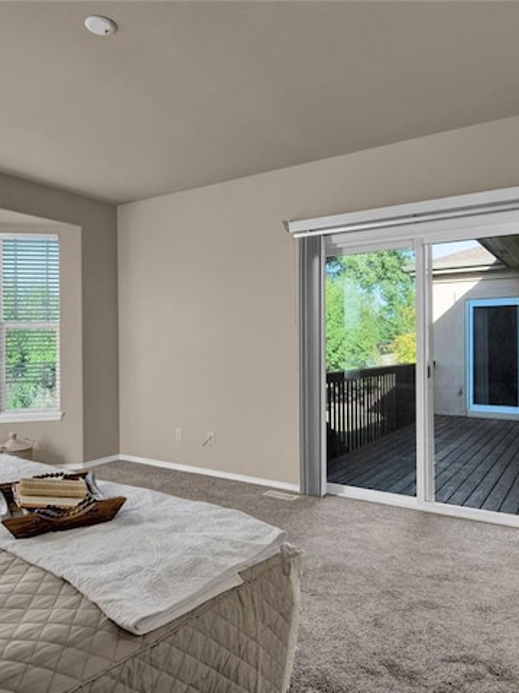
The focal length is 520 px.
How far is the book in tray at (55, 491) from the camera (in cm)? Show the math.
Endpoints: (13, 492), (89, 493)
True size ~ 23.2 cm
Apparent size = sqrt((89 - 13)**2 + (493 - 492)**2) = 76 px
Distance from the camera = focal length * true size / apparent size = 520 * 23.2 / 76 = 158.7 cm
